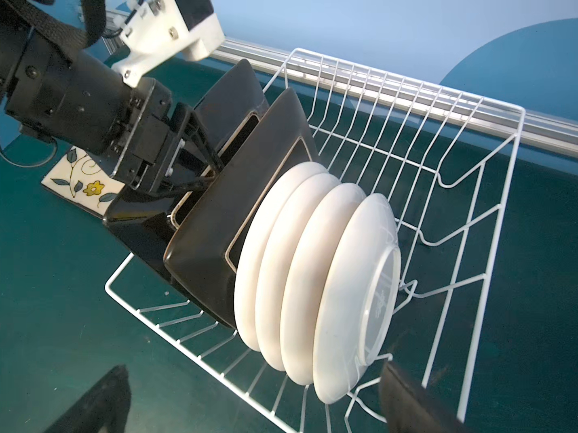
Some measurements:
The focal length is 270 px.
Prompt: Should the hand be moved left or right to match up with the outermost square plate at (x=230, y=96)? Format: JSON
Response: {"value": "left"}

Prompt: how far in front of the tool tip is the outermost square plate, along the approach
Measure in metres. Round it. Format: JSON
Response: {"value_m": 0.23}

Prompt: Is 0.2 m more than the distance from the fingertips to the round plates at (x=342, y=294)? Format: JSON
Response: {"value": true}

